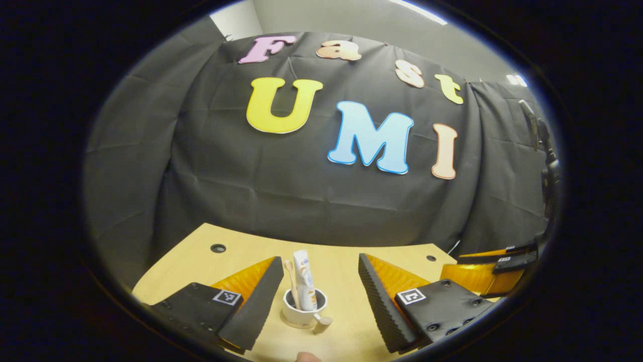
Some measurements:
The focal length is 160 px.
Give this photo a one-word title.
Gripper
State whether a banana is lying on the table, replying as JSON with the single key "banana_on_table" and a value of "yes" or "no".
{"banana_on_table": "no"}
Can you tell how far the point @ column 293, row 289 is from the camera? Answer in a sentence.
The point @ column 293, row 289 appears at a camera distance of 287 millimetres.
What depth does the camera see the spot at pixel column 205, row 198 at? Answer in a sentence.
In camera coordinates, the spot at pixel column 205, row 198 has a depth of 713 millimetres.
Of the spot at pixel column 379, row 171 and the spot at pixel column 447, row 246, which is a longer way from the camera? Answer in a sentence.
Between the spot at pixel column 379, row 171 and the spot at pixel column 447, row 246, the greater distance from the camera belongs to the spot at pixel column 447, row 246.
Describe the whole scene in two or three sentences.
A fisheye view shows a two-fingered gripper with black and orange fingers reaching over a light wooden table. Between the fingers is a white cup holding a white tube. Behind the table, a black cloth backdrop carries large colorful letters.
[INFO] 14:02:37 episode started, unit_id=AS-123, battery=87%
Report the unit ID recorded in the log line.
AS-123
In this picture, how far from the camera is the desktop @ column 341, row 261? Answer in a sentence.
Seen from the camera, the desktop @ column 341, row 261 lies at a depth of 565 millimetres.
